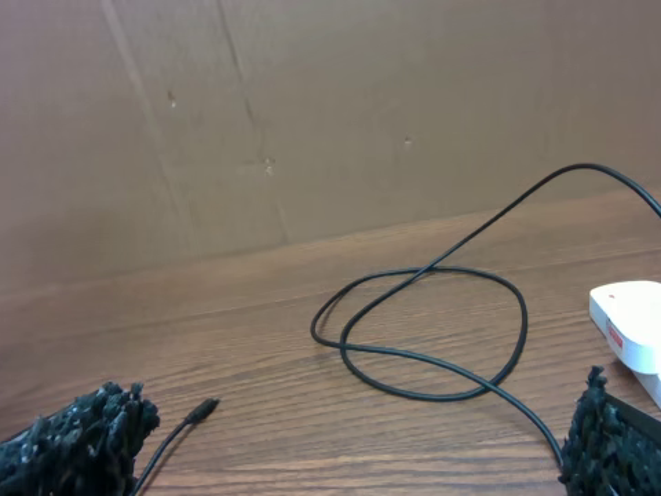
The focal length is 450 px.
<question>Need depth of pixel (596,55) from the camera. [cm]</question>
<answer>around 51.5 centimetres</answer>
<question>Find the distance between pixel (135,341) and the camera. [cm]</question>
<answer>around 51.8 centimetres</answer>
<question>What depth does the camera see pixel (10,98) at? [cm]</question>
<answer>around 62.2 centimetres</answer>
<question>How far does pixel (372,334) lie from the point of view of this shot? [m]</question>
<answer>around 0.422 metres</answer>
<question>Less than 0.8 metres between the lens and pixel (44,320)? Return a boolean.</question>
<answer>true</answer>
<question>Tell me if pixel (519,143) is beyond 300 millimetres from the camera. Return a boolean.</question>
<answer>true</answer>
